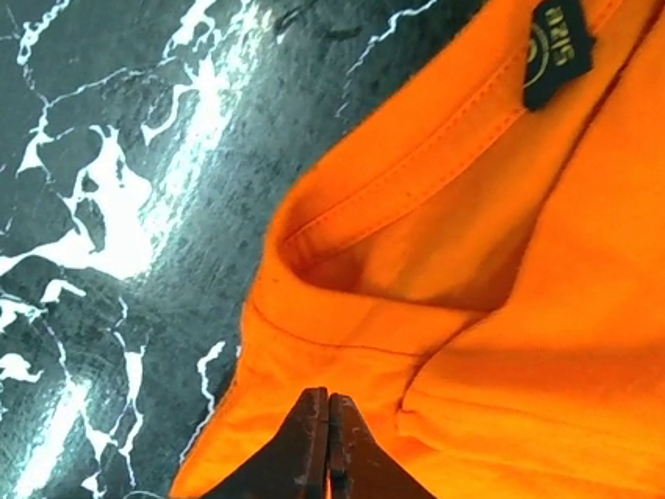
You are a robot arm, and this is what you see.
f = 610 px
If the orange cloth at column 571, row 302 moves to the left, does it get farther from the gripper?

No.

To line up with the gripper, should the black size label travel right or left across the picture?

Left.

